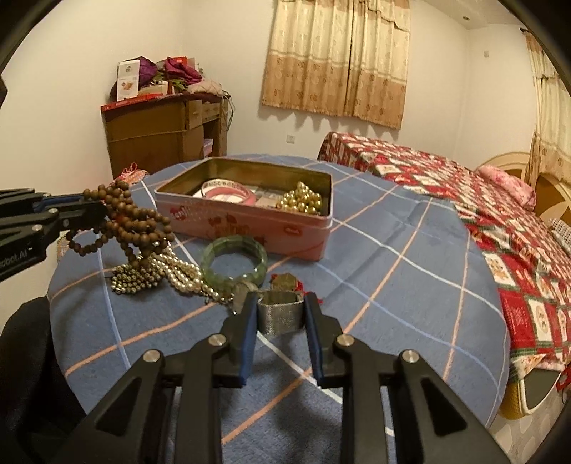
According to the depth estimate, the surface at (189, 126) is 40 in from the camera.
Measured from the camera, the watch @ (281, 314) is 4 in away.
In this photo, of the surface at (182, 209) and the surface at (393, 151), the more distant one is the surface at (393, 151).
